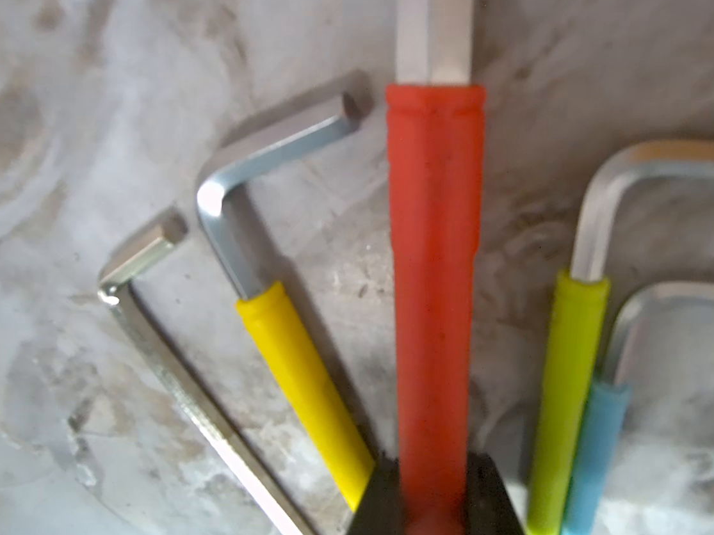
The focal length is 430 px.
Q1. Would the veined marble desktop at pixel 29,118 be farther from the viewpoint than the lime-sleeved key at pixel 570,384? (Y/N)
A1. Y

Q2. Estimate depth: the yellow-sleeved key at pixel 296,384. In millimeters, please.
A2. 92 mm

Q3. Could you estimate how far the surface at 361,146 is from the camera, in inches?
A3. 2.9 in

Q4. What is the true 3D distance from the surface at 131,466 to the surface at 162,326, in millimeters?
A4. 53 mm

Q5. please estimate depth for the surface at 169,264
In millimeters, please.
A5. 102 mm

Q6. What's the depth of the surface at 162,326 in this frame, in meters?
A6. 0.111 m

